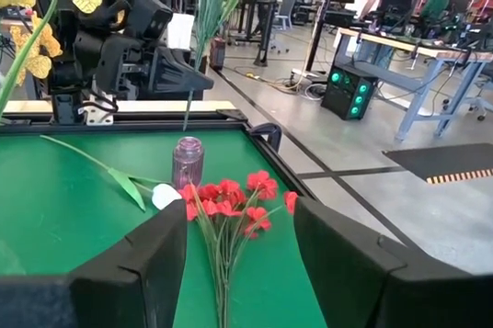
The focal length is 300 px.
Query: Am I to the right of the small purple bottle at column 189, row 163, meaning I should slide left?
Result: Yep
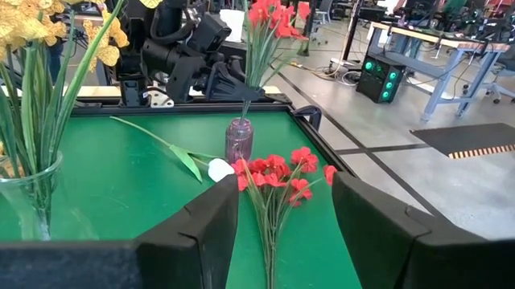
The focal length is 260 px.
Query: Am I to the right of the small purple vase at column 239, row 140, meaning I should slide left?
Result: Yep
